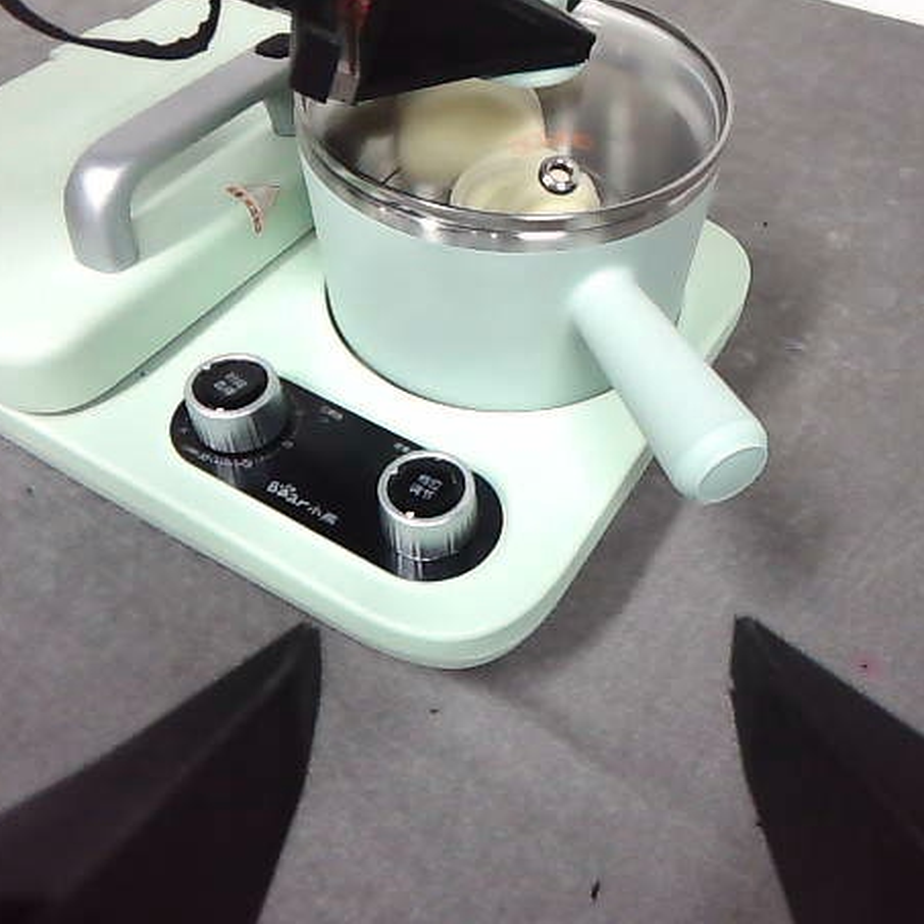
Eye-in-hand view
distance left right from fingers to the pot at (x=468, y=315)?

My estimate is 2.0 cm to the left.

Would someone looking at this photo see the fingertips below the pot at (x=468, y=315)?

Yes.

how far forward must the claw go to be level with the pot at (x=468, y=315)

20.6 cm from the fingertips.

